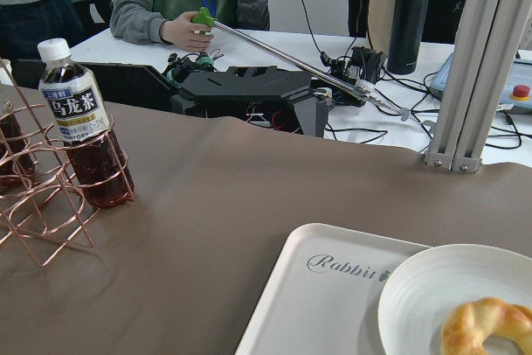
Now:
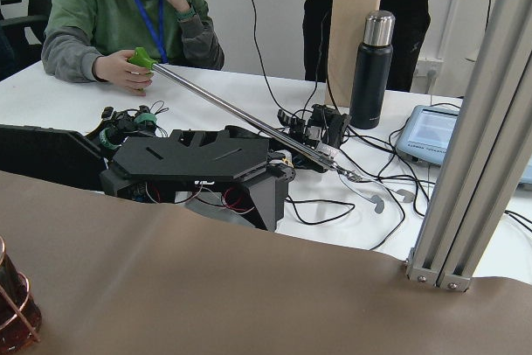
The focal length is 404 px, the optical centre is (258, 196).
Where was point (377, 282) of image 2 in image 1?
[400, 168]
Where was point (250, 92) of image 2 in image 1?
[297, 47]
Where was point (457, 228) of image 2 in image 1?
[465, 110]
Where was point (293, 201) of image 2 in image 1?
[332, 130]
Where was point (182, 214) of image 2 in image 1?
[238, 124]
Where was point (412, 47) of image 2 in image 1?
[454, 6]
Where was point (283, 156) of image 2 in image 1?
[324, 91]
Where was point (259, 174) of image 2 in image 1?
[302, 95]
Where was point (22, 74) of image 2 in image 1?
[94, 39]
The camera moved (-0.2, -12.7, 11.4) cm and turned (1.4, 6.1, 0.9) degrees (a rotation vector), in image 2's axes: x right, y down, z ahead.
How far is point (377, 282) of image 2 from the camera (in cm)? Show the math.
Match in image 1: (400, 168)
Lens distortion: small
With the camera's turn undone = (400, 168) rotated by (-1.4, -6.1, -0.9) degrees = (353, 177)
Parallax in y = 177 − 282 = -105 px
Pixels from centre = 177 − 196 = -19 px
Depth = (focal length × move down − pixels from centre × move ahead) / parallax = (404 × (-12.7) − (-19) × 11.4) / (-105) = (-5130.8 − (-216.6)) / (-105) = -4914.2 / (-105) = 46.8 cm
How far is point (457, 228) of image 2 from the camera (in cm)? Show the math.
Match in image 1: (465, 110)
Lens distortion: small
With the camera's turn undone = (465, 110) rotated by (-1.4, -6.1, -0.9) degrees = (411, 121)
Parallax in y = 121 − 228 = -107 px
Pixels from centre = 121 − 196 = -75 px
Depth = (focal length × move down − pixels from centre × move ahead) / parallax = (404 × (-12.7) − (-75) × 11.4) / (-107) = (-5130.8 − (-855)) / (-107) = -4275.8 / (-107) = 40.0 cm
